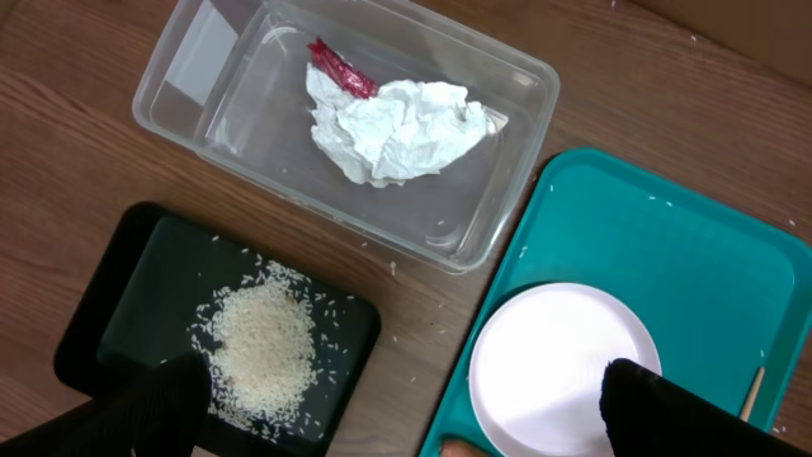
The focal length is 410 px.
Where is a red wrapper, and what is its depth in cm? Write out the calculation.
Pixel: (350, 80)
Opposite edges: (308, 45), (371, 96)
Size in pixels = √((371 − 308)² + (96 − 45)²) = 81 px
True size ≈ 8.0 cm
Distance from the camera = focal length × true size / size in pixels = 410 × 8.0 / 81 = 40.5 cm
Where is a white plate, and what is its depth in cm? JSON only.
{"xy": [551, 340], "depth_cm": 41.6}
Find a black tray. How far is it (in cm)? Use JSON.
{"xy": [168, 264], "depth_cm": 42.3}
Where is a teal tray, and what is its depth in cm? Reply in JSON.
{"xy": [622, 232], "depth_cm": 42.6}
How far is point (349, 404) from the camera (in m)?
0.417
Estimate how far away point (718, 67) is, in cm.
44.3
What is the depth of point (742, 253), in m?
0.423
